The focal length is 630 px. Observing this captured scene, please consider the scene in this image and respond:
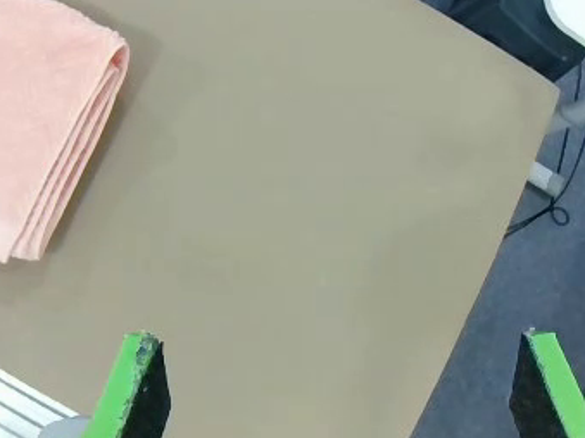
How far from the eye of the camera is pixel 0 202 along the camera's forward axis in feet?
1.893

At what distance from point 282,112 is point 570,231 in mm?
1339

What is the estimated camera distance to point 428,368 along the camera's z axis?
690mm

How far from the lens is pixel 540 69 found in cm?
133.3

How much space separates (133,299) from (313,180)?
0.765 feet

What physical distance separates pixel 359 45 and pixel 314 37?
53 mm

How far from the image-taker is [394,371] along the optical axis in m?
0.684

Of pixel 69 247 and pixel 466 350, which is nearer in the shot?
pixel 69 247

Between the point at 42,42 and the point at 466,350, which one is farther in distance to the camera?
the point at 466,350

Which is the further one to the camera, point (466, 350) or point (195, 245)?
point (466, 350)

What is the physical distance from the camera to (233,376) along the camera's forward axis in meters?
0.660

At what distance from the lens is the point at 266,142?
676 millimetres

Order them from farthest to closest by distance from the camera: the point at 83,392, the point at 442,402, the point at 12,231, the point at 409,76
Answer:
the point at 442,402, the point at 409,76, the point at 83,392, the point at 12,231

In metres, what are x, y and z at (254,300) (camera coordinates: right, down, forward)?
(-0.041, 0.088, 0.667)

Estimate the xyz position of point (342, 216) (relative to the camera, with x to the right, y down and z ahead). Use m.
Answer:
(0.055, -0.003, 0.684)

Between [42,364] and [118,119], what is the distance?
28.0 cm

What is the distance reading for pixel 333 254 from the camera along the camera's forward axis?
68.1 centimetres

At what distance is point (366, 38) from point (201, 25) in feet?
0.626

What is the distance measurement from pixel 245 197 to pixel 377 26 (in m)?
0.251

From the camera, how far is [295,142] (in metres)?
0.680

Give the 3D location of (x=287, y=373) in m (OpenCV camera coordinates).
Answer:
(-0.006, 0.169, 0.668)

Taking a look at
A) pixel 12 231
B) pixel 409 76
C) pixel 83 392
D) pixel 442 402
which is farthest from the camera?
pixel 442 402

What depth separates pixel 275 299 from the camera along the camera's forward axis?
670 millimetres
